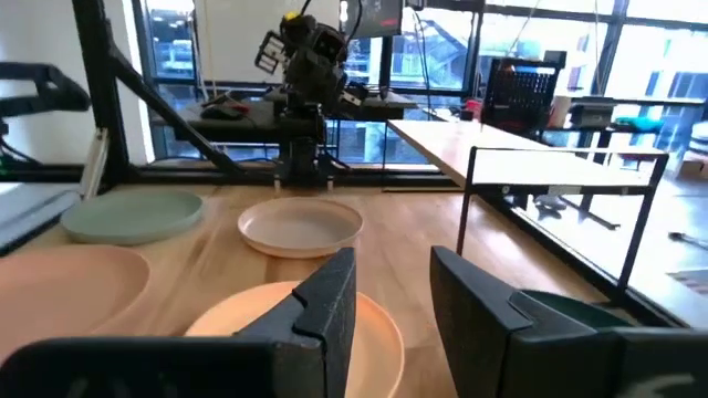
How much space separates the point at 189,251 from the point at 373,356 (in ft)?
0.957

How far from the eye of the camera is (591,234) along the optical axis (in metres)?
0.524

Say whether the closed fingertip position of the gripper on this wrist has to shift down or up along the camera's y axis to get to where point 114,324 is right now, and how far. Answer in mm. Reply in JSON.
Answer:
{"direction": "down", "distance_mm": 100}

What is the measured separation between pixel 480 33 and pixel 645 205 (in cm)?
306.1

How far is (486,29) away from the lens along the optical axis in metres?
2.985

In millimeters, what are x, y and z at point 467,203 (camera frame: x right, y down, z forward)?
(99, 4, 332)

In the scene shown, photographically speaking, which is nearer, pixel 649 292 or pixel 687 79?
pixel 649 292

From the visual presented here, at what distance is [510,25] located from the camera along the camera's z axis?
299.8 centimetres

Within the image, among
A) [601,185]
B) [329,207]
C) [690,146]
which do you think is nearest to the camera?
[601,185]

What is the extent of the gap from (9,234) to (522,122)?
2.534 meters

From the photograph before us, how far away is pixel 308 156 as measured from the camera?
0.734 metres

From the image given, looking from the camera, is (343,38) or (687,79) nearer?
(343,38)

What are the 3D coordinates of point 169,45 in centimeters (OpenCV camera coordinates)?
(-145.5, -117.7, 271.0)

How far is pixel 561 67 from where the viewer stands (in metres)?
2.284

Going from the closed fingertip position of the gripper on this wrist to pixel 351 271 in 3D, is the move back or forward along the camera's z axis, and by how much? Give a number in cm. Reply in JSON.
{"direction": "back", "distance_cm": 2.3}

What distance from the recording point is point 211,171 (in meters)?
0.748

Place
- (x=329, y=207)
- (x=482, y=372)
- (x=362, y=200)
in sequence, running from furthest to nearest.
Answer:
1. (x=362, y=200)
2. (x=329, y=207)
3. (x=482, y=372)

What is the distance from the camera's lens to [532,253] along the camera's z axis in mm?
522

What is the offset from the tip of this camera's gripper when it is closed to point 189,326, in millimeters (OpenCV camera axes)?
(-175, 103, 233)

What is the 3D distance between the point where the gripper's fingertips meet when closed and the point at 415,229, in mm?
482

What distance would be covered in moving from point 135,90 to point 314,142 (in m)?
0.341

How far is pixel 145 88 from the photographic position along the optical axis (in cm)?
66.1

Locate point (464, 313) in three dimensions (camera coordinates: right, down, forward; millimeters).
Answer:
(23, 25, 78)

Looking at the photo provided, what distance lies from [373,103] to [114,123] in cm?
66.6

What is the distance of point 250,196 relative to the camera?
2.232 ft

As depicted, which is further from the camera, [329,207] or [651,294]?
[329,207]

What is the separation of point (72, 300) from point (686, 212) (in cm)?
418.8
